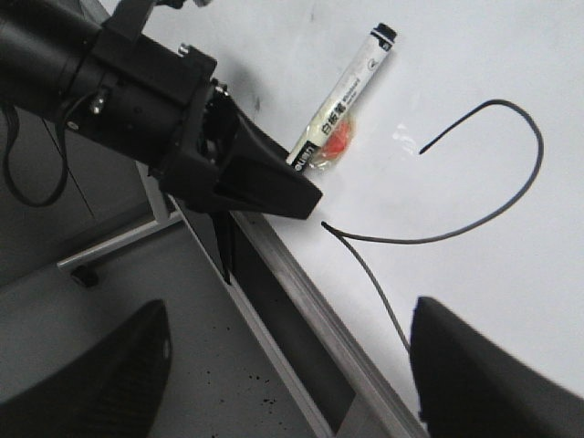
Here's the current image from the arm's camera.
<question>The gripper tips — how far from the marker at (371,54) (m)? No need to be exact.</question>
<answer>Approximately 0.20 m</answer>
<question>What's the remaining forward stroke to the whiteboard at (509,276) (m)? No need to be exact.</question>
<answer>Approximately 0.10 m</answer>
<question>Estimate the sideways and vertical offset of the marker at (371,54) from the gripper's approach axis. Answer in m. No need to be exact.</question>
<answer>0.05 m to the right / 0.06 m up</answer>
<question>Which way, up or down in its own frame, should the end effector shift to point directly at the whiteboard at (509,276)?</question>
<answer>Down</answer>
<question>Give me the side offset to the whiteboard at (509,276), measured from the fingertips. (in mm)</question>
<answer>108 mm to the right</answer>
